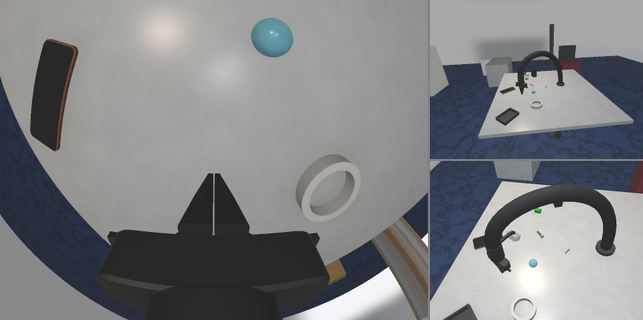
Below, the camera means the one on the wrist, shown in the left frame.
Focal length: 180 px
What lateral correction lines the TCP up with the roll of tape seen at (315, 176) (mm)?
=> 123 to the right
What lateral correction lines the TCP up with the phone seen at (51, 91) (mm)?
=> 217 to the left
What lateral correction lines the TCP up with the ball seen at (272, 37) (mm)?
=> 49 to the right
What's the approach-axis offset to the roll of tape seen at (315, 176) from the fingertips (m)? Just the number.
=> 0.030
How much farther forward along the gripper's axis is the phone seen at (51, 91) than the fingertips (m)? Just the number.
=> 0.046
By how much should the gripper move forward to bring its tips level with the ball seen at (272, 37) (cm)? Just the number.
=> 1.5
